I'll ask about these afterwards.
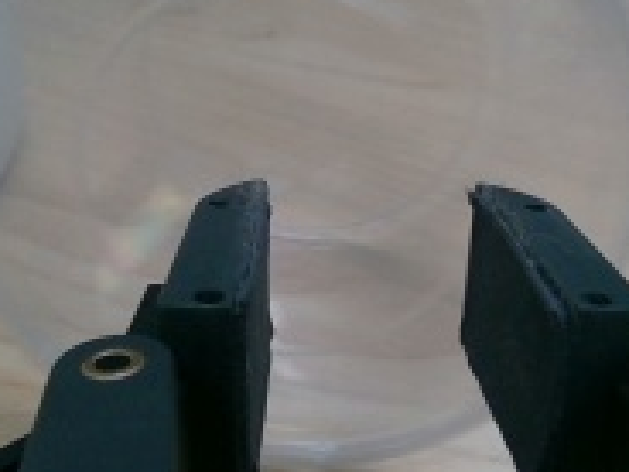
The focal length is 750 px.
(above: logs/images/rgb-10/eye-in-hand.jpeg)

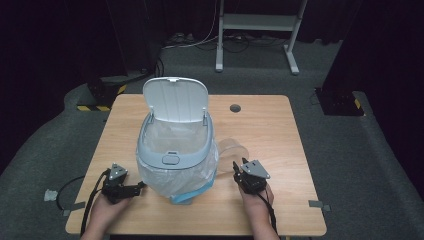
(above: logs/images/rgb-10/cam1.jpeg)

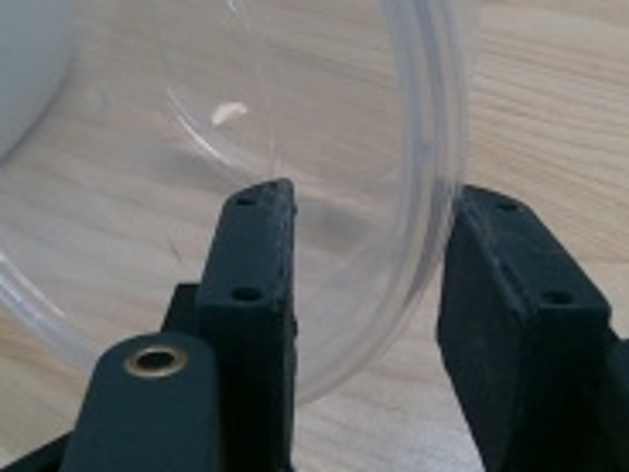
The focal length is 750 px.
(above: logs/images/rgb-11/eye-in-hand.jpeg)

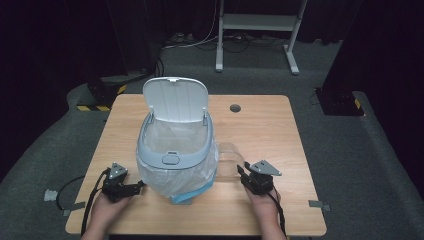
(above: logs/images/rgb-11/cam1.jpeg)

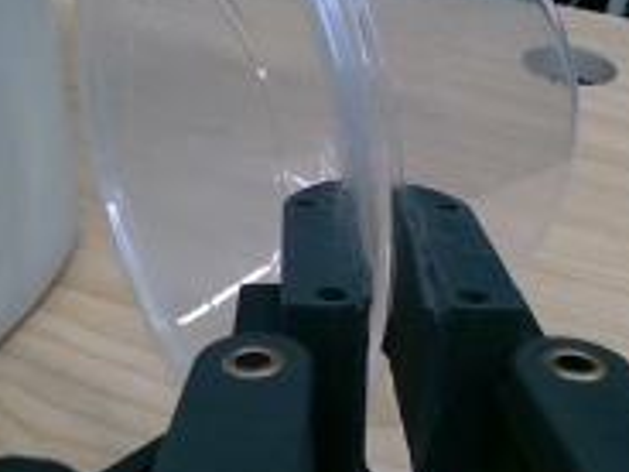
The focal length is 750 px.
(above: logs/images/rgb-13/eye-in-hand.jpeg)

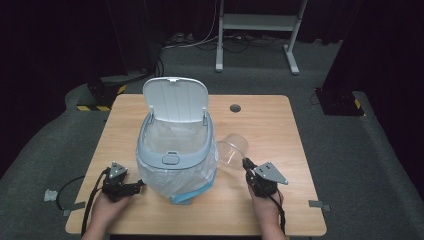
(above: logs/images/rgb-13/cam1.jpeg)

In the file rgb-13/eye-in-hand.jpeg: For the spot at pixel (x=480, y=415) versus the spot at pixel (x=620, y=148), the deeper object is the spot at pixel (x=620, y=148).
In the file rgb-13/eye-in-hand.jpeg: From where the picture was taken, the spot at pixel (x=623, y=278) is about 0.261 m away.
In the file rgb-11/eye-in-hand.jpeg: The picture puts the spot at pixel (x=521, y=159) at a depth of 0.196 m.
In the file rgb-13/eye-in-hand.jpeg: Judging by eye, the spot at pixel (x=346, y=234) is 0.096 m from the camera.
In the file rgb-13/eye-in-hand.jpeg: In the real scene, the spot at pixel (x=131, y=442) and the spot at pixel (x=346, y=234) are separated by 0.129 m, point to point.
